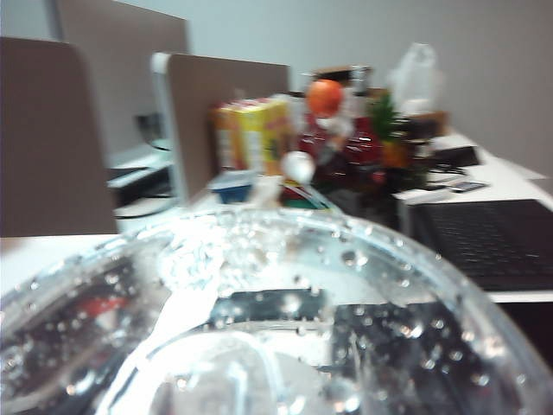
The z-distance from the camera to pixel (503, 273) is 0.481 metres.
The image puts pixel (10, 79) at a depth of 0.390 metres.
The scene depth at pixel (234, 192) is 0.656 metres.
